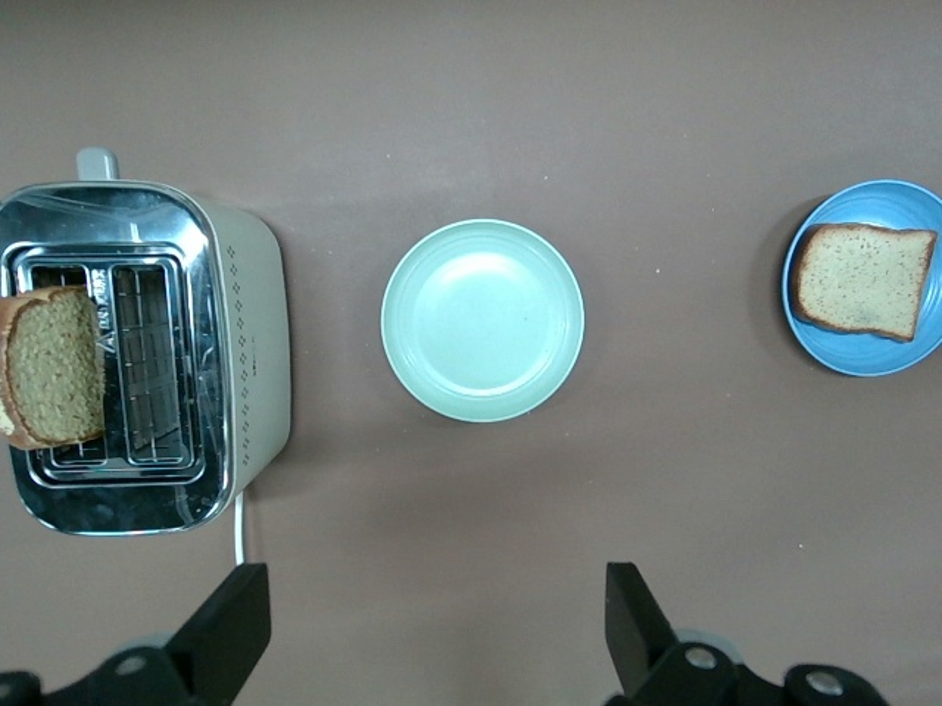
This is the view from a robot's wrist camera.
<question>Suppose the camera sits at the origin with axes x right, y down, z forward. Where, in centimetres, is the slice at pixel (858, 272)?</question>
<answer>(38.7, -8.8, 57.1)</answer>
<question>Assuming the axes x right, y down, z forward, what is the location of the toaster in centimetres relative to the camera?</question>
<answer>(-20.0, -5.9, 38.7)</answer>
